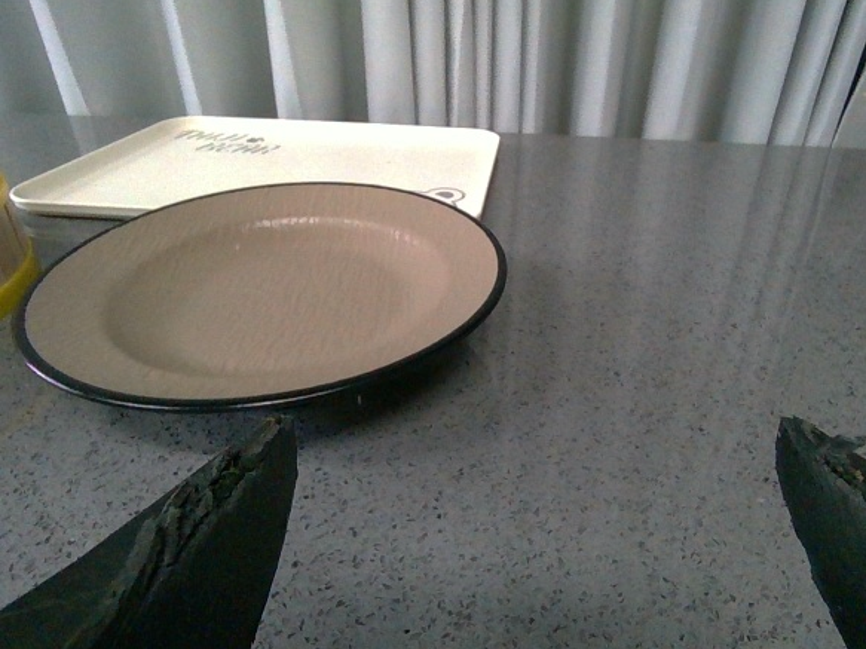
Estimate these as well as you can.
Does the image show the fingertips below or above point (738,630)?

Above.

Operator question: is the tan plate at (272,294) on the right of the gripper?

No

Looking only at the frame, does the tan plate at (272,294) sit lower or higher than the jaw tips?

Higher.

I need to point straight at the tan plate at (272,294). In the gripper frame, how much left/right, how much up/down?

Left: 12.1 centimetres; down: 9.0 centimetres.

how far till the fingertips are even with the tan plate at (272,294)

Approximately 20.8 centimetres.

